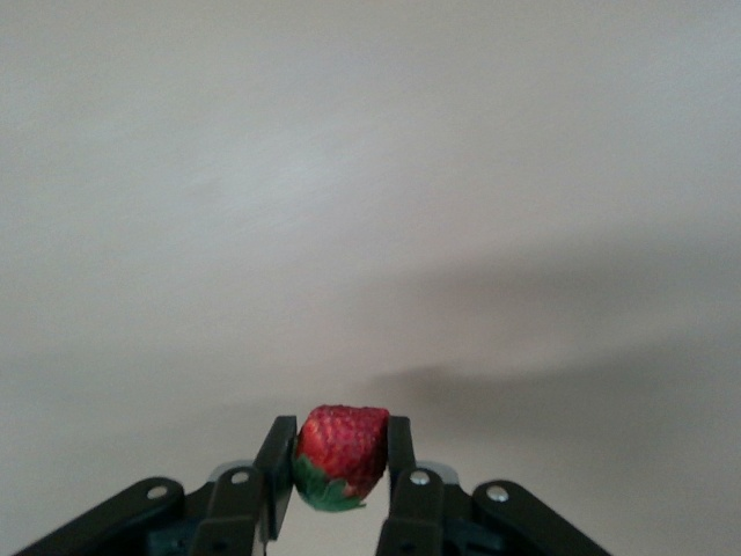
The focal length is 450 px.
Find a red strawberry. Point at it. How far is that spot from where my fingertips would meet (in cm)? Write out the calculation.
Where the fingertips would meet: pixel (343, 442), depth: about 16.4 cm
Red strawberry: pixel (340, 446), depth: about 13.8 cm
Forward = object depth - fingertip depth = 13.8 - 16.4 = -2.6 cm
Right of the fingertips: about 0.1 cm
Down from the fingertips: about -0.8 cm
Straight-line distance = sqrt(forward^2 + right^2 + down^2) = sqrt((-2.6)^2 + 0.1^2 + (-0.8)^2) = 2.7 cm
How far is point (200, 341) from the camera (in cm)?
24.2
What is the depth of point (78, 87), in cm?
23.2
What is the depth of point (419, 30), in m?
0.210
